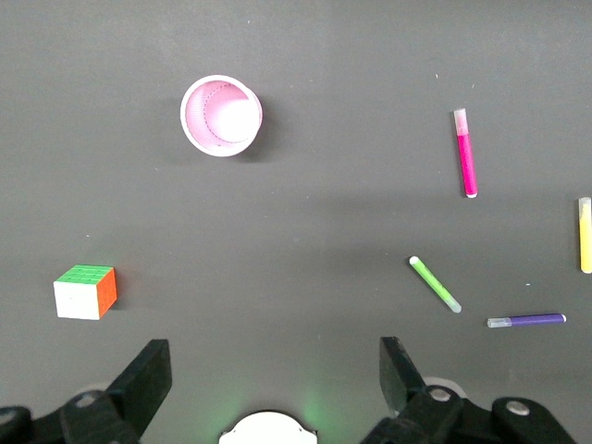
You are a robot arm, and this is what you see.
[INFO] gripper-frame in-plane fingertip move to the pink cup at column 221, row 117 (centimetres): 9.8 to the left / 18.4 up
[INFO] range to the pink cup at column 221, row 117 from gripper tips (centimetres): 41.0
